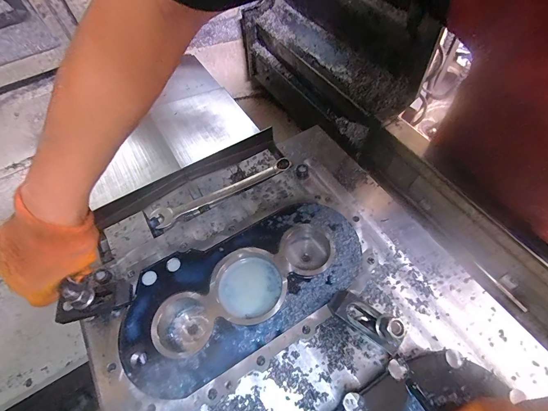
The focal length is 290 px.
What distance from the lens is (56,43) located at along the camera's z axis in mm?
969

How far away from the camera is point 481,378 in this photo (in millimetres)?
355

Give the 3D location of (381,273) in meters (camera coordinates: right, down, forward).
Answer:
(0.175, 0.111, 0.478)

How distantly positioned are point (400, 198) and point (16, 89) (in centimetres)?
135.1

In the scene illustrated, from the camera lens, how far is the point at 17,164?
118.5 centimetres

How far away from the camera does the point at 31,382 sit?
2.996 feet

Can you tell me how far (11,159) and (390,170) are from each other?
4.751ft

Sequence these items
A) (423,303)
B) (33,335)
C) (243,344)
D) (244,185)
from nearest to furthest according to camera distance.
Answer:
(243,344)
(423,303)
(244,185)
(33,335)

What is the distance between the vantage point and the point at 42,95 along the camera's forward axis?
106.9cm

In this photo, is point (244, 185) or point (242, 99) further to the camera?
point (242, 99)

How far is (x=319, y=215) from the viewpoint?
49.4 cm

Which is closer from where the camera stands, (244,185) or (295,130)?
(244,185)

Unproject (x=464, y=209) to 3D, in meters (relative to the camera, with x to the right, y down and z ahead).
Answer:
(0.444, 0.009, 0.682)

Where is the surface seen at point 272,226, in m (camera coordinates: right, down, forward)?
(-0.002, 0.034, 0.487)

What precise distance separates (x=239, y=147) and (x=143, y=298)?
483mm

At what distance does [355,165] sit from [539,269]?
43.9 centimetres

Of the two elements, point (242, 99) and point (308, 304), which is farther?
point (242, 99)

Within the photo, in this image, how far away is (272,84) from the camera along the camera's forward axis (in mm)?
1157

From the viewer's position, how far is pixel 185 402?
0.36m

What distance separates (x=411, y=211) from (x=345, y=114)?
33.5 cm

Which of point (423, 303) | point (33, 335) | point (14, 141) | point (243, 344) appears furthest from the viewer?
point (14, 141)

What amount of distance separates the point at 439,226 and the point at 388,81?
1.340 feet

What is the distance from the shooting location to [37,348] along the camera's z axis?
0.96 metres
